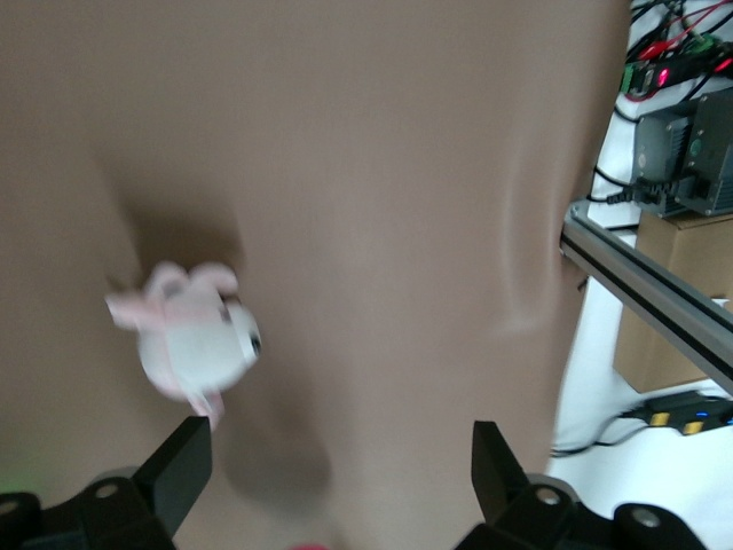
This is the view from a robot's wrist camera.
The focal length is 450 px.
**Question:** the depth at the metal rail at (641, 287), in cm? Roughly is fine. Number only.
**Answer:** 41

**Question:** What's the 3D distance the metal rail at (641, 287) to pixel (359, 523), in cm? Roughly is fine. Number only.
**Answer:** 67

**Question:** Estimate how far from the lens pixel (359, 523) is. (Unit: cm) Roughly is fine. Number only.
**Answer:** 82

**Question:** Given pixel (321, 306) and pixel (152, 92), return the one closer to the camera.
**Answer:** pixel (152, 92)

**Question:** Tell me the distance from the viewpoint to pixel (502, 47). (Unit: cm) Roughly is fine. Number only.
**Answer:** 42

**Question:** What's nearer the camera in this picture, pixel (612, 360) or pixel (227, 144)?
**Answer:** pixel (227, 144)

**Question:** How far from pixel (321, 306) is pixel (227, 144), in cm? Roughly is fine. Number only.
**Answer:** 22

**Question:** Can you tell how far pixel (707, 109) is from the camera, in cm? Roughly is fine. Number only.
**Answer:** 45

